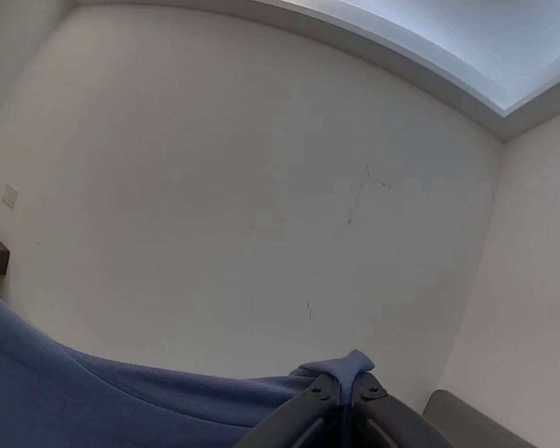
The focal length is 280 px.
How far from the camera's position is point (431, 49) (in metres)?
1.151

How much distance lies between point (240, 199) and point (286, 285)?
385 mm

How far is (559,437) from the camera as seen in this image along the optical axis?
301 mm

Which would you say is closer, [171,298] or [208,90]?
[171,298]

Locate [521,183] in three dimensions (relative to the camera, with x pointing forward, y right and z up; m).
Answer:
(0.946, 1.093, 0.231)

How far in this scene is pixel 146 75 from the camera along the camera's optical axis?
1241 millimetres

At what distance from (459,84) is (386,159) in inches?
22.52

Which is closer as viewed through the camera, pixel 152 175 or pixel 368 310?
pixel 368 310

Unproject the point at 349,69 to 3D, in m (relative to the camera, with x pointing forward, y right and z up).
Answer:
(1.233, 0.298, 0.778)

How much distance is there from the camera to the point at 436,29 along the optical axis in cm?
112.7

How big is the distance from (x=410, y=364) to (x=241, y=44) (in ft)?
5.656

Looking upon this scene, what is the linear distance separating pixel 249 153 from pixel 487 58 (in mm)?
1388

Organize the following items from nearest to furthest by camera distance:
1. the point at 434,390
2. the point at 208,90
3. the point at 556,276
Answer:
1. the point at 556,276
2. the point at 434,390
3. the point at 208,90

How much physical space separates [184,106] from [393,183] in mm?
1010

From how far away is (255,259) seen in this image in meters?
1.073

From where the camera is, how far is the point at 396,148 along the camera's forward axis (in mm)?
1154

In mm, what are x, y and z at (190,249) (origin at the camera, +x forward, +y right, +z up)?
(1084, -360, -93)

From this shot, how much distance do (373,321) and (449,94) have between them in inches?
46.44

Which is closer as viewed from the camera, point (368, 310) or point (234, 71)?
point (368, 310)

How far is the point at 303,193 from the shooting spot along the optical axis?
44.01 inches

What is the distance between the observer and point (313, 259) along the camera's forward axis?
1.071 meters

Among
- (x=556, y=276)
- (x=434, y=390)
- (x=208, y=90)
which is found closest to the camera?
(x=556, y=276)

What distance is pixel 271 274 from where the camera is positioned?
1.063 m
